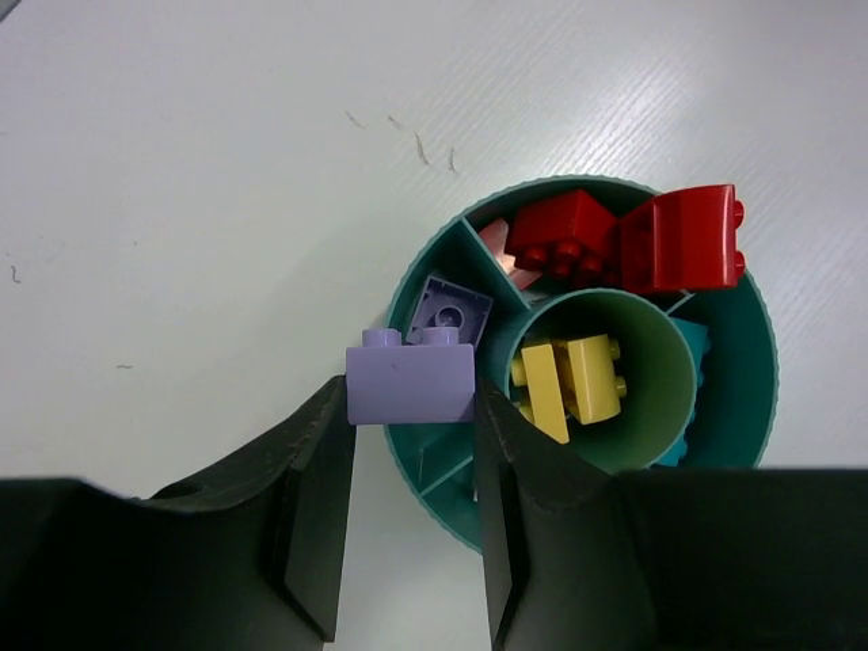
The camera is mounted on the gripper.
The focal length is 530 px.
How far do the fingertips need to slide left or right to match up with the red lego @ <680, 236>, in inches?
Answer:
right by 3.3 inches
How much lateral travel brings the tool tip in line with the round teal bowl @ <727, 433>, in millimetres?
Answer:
right by 124 millimetres
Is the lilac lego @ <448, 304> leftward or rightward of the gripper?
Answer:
right
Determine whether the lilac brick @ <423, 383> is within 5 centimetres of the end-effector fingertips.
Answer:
yes
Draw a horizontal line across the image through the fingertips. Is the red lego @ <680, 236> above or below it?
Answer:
above
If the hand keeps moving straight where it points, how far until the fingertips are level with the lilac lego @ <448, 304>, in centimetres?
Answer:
8.0 centimetres
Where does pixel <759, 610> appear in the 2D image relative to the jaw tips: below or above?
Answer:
below
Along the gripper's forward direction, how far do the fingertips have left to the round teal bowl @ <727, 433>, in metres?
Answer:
0.022 metres
